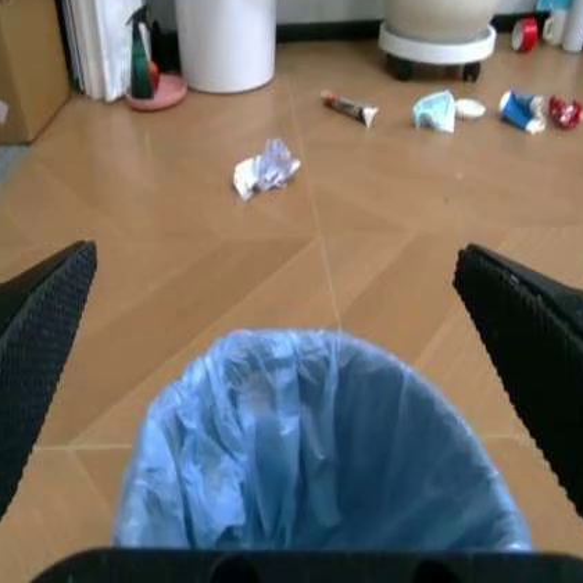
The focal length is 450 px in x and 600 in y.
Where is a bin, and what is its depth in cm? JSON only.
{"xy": [319, 460], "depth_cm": 38.1}
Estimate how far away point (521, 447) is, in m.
0.56
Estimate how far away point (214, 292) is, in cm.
78.6
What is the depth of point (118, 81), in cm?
140.5
